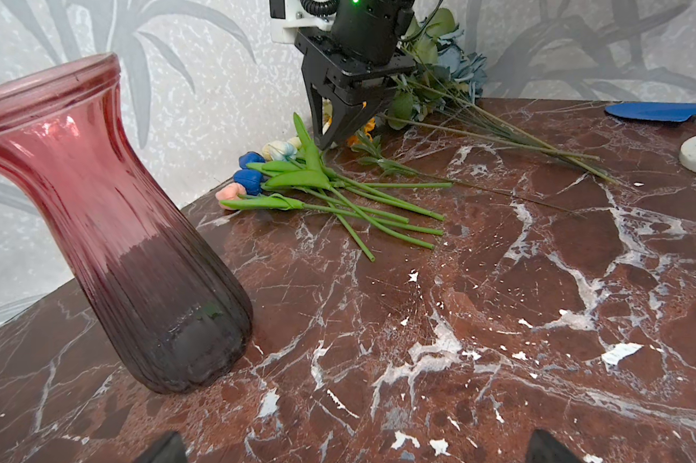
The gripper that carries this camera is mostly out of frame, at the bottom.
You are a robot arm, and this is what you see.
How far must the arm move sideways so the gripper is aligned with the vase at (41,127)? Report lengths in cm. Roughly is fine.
Left by 15 centimetres
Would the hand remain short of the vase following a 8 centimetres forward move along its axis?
Yes
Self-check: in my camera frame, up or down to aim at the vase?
Up
